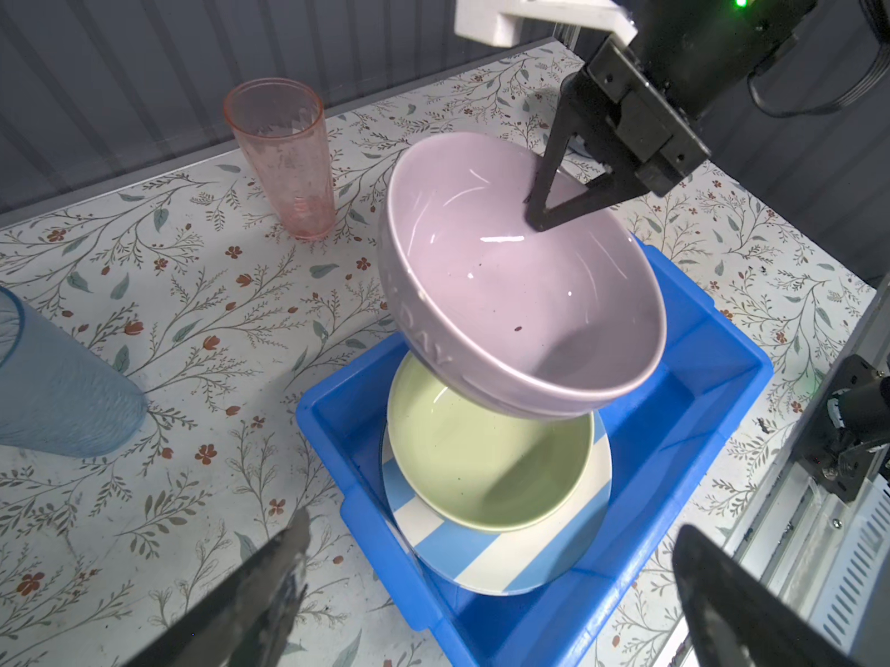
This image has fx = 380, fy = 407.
Claim one: the pink tumbler at (275, 112) sits left of the blue tumbler at (67, 392). Claim two: the pink tumbler at (275, 112) sits right of the blue tumbler at (67, 392). Which claim is true, the second claim or the first claim?
the second claim
Suppose the blue tumbler at (67, 392) and the pink tumbler at (275, 112) swapped spots. In the image, which side of the pink tumbler at (275, 112) would the blue tumbler at (67, 392) then be on: right or left?
right
